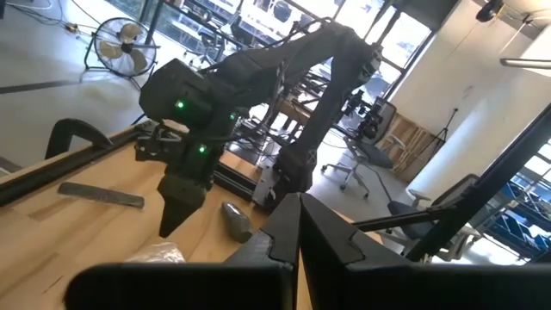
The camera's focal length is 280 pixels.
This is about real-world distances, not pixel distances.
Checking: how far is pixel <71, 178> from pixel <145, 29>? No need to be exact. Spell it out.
three hundred twenty centimetres

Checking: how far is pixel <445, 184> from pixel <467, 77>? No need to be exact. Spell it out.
one hundred sixty-eight centimetres

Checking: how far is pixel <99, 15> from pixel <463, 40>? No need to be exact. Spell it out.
five hundred twenty-six centimetres

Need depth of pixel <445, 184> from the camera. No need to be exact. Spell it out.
four hundred eleven centimetres

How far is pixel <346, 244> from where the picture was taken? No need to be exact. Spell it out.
seven centimetres

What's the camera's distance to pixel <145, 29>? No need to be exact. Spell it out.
three hundred seven centimetres

